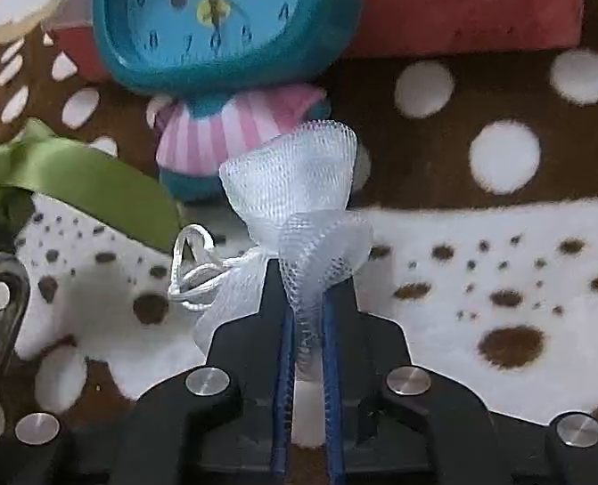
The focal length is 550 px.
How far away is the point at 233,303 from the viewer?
0.131 metres

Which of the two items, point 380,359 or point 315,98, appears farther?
point 315,98

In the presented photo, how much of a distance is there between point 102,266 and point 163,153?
6.0 centimetres

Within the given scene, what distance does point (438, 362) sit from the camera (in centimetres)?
16.1

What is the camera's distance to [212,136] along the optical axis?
18.8 cm

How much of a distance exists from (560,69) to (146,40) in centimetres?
16.7

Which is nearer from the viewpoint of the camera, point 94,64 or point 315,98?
point 315,98

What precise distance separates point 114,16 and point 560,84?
0.180 m

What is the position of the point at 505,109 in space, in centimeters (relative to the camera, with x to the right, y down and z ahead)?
(7.9, -4.8, 19.4)

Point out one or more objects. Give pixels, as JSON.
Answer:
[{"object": "white mesh bow", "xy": [303, 195]}]

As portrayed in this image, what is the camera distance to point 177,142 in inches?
7.75

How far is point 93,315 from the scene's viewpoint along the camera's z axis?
0.214 metres

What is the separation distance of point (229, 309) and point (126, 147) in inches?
6.33

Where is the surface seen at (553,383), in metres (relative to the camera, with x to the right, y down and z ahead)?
(0.072, 0.043, 0.144)

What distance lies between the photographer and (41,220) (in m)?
0.256

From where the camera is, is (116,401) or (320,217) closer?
(320,217)

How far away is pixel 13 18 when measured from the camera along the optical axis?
447mm

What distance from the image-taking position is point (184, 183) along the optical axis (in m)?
0.204
